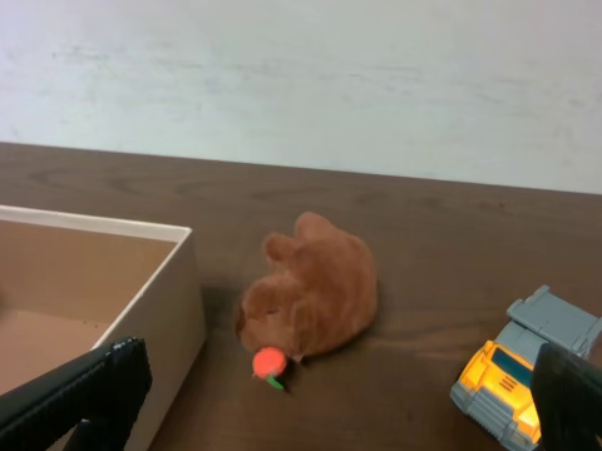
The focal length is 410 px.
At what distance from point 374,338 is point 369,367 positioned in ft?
0.098

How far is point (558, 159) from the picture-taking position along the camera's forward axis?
549 mm

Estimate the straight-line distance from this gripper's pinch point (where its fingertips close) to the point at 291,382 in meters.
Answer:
0.213

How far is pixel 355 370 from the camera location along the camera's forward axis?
30.1 centimetres

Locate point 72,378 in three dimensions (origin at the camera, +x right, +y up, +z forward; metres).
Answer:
(-0.041, -0.027, 0.076)

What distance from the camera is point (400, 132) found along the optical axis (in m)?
0.568

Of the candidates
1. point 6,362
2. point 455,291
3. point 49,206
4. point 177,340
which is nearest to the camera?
point 177,340

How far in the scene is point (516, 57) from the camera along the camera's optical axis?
493 millimetres

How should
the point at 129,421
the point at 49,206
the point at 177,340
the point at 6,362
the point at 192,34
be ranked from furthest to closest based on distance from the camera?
the point at 192,34, the point at 49,206, the point at 6,362, the point at 177,340, the point at 129,421

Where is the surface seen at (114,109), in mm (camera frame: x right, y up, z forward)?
(-273, 171, 621)

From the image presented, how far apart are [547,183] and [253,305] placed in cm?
50.5

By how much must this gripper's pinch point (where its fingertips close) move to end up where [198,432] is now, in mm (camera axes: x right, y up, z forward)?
(-71, -96, 166)

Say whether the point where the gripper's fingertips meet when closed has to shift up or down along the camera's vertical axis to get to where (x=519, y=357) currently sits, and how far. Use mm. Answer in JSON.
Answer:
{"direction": "down", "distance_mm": 44}

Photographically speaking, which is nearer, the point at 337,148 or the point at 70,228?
the point at 70,228

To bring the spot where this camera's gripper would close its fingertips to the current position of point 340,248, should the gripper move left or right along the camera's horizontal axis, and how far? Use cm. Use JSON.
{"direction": "right", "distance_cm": 2.2}

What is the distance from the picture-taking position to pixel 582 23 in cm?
46.1

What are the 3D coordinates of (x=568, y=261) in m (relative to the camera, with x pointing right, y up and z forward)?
(0.294, -0.039, 0.421)

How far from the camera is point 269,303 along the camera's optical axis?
0.909 ft

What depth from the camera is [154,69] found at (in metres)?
0.582

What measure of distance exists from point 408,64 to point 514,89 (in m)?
0.146

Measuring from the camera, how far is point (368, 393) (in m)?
0.283

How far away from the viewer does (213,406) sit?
0.276m

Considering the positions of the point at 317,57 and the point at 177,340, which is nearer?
the point at 177,340

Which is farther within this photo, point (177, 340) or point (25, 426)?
point (177, 340)

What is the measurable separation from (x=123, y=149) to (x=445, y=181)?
1.629ft

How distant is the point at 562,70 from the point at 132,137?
0.612 meters

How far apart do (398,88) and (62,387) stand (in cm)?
53.9
